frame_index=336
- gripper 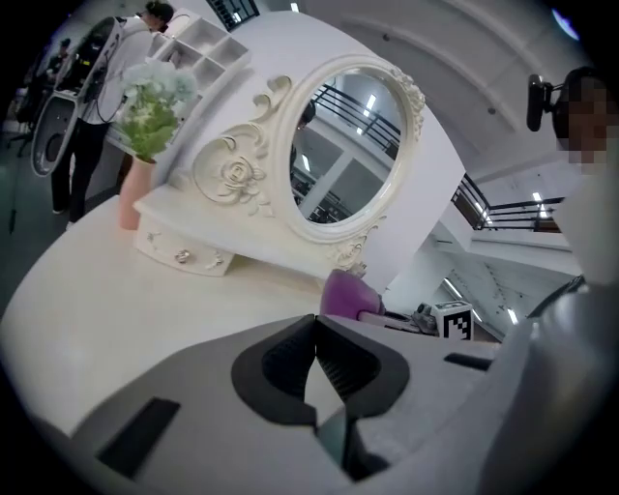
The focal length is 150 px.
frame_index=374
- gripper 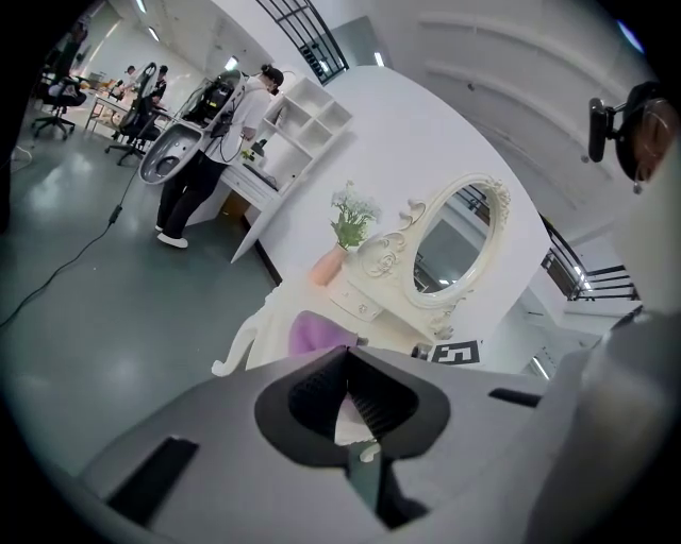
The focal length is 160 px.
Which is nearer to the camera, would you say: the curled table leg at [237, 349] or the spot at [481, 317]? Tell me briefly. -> the curled table leg at [237, 349]
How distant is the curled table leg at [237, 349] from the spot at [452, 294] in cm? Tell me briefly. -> Straight line: 98.9cm.
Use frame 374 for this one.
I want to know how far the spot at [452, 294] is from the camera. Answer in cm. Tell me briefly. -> Estimated at 70.5cm.
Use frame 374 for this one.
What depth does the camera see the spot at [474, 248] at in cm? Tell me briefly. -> Roughly 268.9cm from the viewpoint.
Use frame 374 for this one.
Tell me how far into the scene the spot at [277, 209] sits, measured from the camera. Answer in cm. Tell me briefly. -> About 170.9cm.
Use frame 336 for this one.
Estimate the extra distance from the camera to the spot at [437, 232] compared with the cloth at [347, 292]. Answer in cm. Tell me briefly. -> Close to 243.1cm.
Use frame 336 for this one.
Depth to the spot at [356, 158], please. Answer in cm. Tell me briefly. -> Approximately 273.3cm.
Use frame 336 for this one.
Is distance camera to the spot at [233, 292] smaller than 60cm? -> yes
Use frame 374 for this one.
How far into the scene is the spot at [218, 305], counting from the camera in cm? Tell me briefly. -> It's roughly 94.2cm from the lens.
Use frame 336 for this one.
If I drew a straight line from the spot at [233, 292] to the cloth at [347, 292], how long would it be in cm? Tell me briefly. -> That's roughly 22.1cm.
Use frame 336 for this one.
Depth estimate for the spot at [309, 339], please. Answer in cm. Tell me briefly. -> About 8.9cm.
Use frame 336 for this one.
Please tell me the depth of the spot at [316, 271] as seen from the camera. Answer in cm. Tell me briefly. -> 43.5cm or so.
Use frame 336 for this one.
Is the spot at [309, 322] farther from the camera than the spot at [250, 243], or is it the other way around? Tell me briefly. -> It's the spot at [250, 243].
